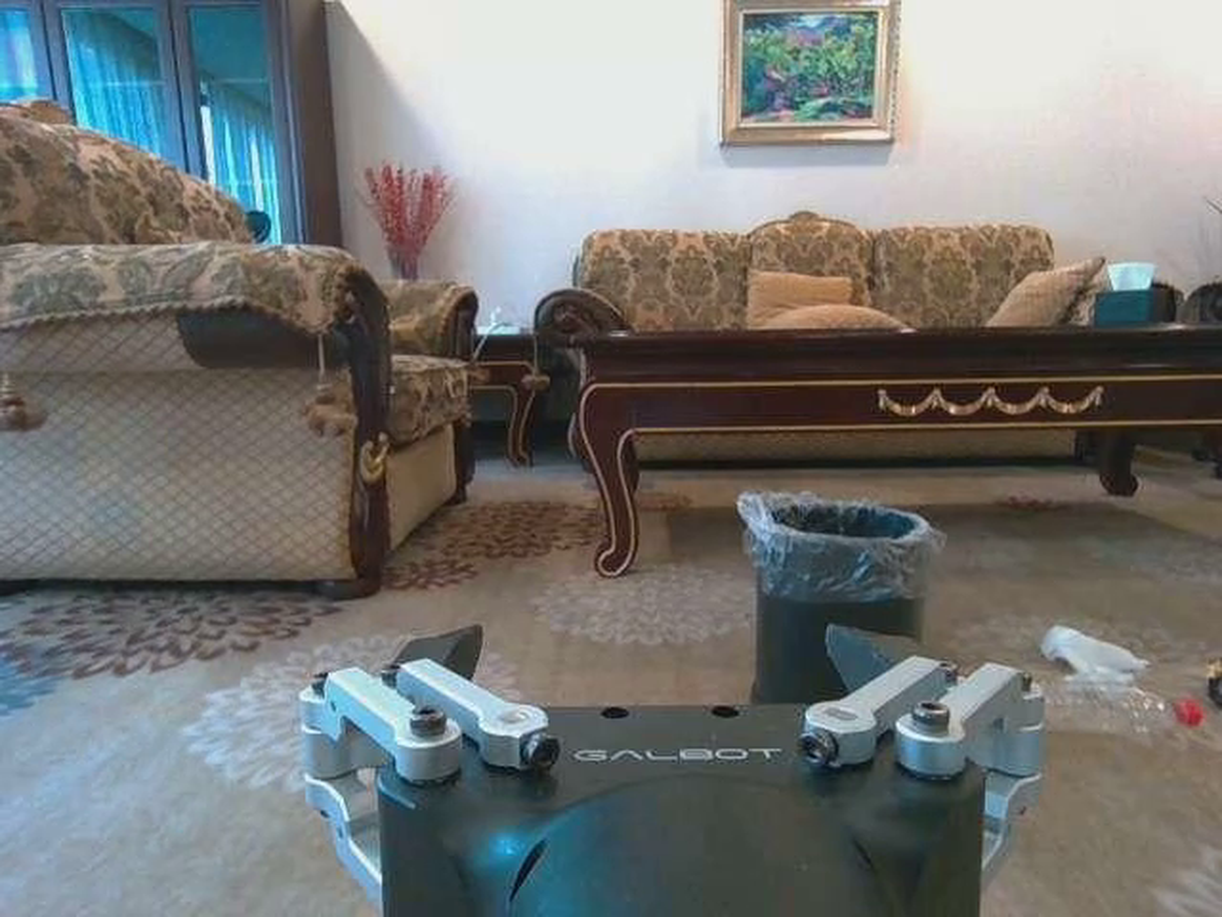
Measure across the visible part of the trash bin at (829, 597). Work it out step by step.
Real size ≈ 20.1 cm
Edges: (757, 597), (923, 597)
Size in pixels = 923 - 757 = 166 px
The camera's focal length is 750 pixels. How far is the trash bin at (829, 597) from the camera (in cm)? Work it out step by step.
Distance from the camera = focal length · real size / size in pixels = 750 · 20.1 / 166 = 90.8 cm
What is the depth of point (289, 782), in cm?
86.0
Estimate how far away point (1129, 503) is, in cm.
218.1
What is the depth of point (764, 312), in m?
3.129
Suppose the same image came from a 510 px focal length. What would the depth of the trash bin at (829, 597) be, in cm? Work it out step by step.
Distance from the camera = focal length · real size / size in pixels = 510 · 20.1 / 166 = 61.8 cm
